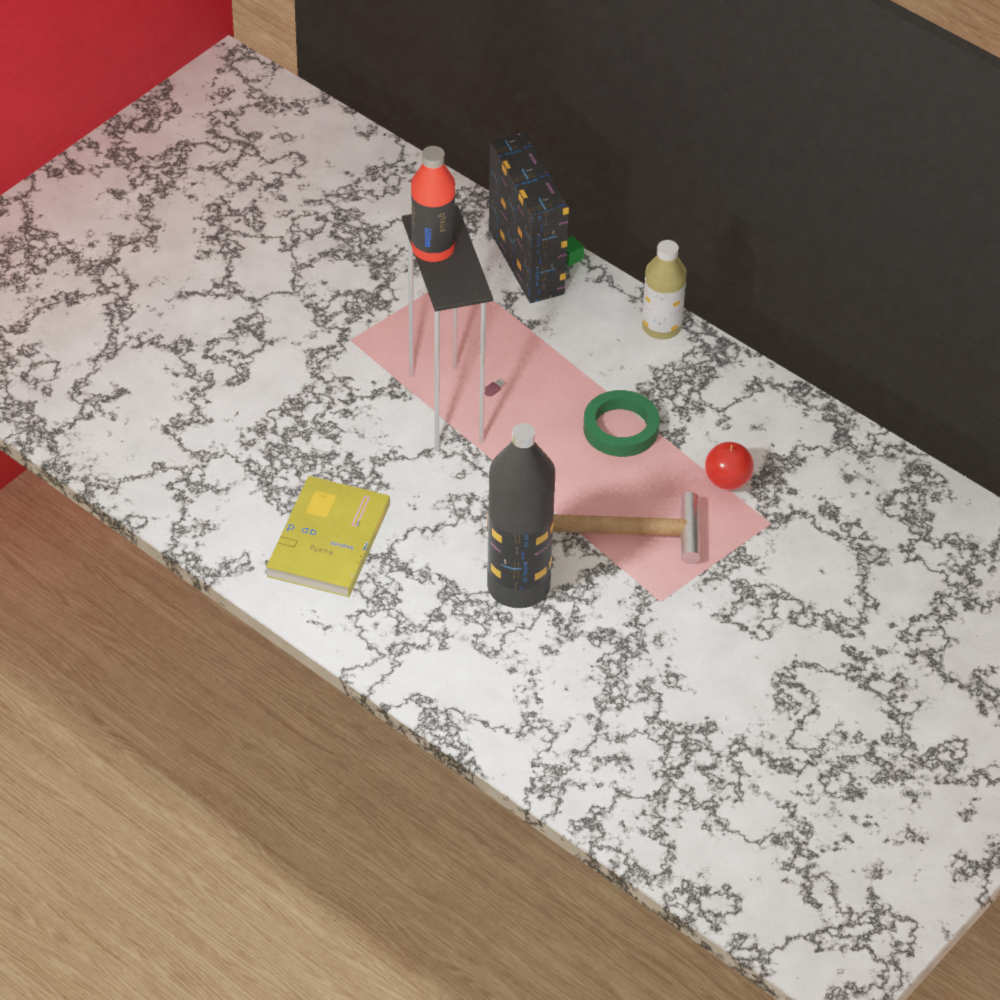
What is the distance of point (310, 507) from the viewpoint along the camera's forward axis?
4.283m

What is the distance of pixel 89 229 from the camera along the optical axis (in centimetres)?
467.3

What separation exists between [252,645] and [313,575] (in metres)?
0.747

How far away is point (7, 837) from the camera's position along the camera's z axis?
15.325 ft

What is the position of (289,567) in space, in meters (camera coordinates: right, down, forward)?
(-0.289, 0.093, 4.211)

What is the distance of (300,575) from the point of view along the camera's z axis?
4.201m

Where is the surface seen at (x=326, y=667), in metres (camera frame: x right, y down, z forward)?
(-0.233, 0.225, 4.125)

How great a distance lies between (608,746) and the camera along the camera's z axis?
13.273ft

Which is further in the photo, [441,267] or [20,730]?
[20,730]

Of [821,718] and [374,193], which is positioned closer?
[821,718]

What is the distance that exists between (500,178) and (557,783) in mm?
1011

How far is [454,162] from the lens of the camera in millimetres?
5072

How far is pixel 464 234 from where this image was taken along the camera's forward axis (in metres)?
4.237

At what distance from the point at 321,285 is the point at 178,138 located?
400mm

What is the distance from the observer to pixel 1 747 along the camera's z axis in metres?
4.782

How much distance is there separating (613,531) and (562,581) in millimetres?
108

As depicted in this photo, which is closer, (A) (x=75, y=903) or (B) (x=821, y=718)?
(B) (x=821, y=718)
